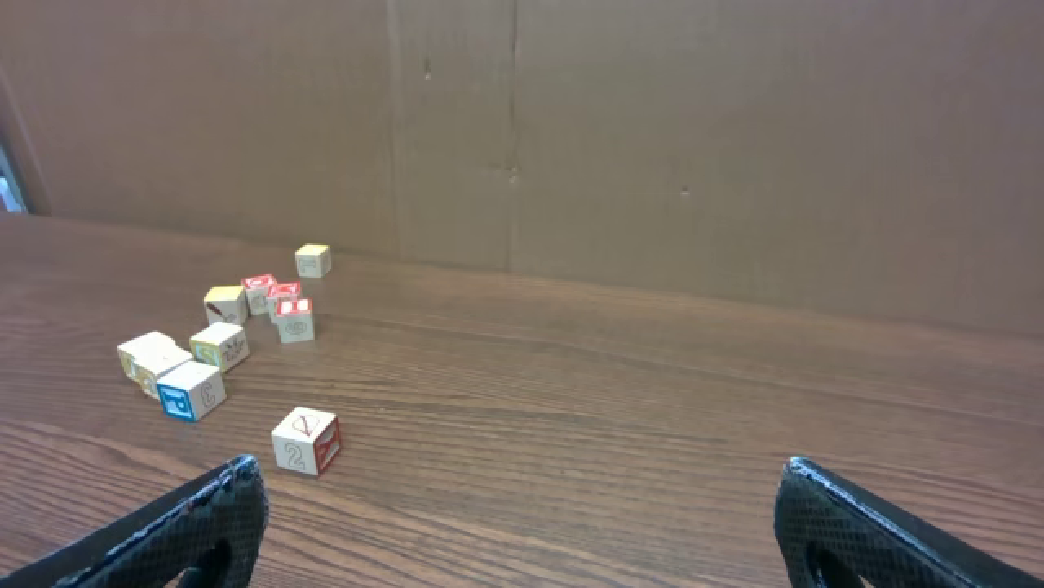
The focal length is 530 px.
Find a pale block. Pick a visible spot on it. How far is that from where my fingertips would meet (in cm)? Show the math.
Where the fingertips would meet: pixel (516, 486), depth ~ 9.5 cm
Pale block: pixel (305, 435), depth ~ 33.5 cm
Ahead = object depth - fingertip depth = 33.5 - 9.5 = 24.0 cm
Right of the fingertips ~ -13.4 cm
Down from the fingertips ~ 5.6 cm
Total distance = sqrt(ahead**2 + right**2 + down**2) = sqrt(24.0**2 + (-13.4)**2 + 5.6**2) = 28.1 cm
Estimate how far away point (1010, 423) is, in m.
0.408
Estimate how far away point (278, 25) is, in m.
0.606
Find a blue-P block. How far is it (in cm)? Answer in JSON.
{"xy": [175, 400], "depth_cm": 38.3}
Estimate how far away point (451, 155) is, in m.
0.613
